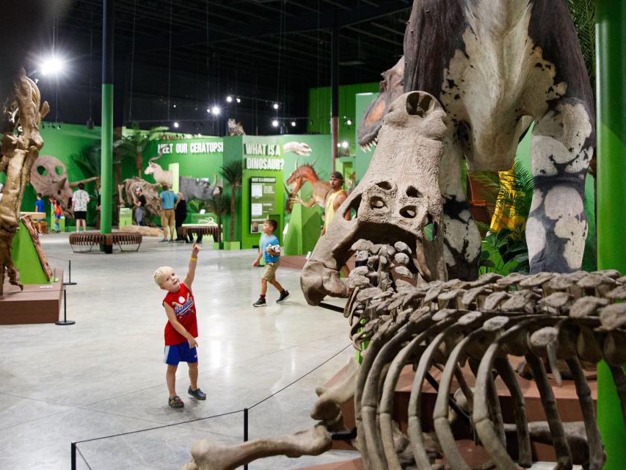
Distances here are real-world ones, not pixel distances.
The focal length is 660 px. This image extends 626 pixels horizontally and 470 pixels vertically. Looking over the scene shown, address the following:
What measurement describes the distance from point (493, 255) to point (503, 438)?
486 centimetres

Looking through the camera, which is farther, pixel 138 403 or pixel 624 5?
pixel 138 403

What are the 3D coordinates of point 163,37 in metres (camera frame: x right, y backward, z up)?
(-4.97, -22.02, 6.55)

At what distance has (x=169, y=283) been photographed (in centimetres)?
462

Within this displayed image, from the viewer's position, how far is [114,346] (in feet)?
20.8

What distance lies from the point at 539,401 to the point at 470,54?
172 cm

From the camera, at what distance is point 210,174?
24081 millimetres

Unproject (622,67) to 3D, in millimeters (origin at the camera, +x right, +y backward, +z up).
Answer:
(990, -2101, 536)

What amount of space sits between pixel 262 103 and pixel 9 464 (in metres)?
30.6

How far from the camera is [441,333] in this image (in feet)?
5.42

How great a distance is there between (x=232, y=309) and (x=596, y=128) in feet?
20.8

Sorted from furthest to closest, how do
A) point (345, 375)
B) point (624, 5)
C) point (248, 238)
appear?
point (248, 238) > point (345, 375) > point (624, 5)

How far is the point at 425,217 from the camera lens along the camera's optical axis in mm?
2126

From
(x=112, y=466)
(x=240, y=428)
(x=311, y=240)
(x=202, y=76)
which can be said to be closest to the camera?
(x=112, y=466)

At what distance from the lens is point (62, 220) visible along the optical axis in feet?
83.0

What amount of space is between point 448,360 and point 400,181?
840 mm

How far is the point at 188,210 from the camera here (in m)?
25.3

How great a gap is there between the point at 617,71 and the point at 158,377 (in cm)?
419

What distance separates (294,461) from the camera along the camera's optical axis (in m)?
3.56

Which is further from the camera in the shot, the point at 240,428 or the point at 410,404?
the point at 240,428

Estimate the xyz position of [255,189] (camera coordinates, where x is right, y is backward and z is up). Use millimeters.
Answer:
(-1554, -17959, 1245)

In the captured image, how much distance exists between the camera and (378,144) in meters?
2.46

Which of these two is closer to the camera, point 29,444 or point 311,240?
point 29,444
